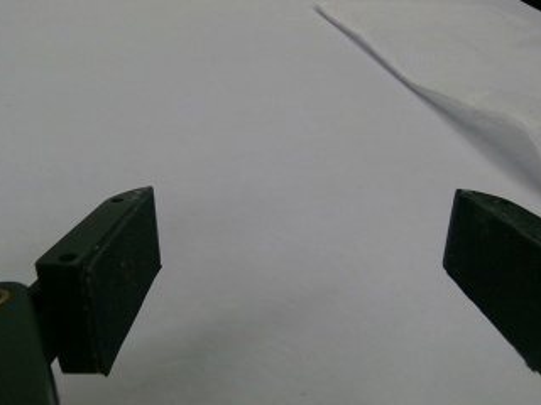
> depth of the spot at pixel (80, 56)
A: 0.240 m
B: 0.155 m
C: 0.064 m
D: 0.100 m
A
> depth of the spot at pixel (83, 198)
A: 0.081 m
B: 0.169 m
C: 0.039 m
B
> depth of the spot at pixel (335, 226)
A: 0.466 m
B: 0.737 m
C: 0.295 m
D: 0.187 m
D
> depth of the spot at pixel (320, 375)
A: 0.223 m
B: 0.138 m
B
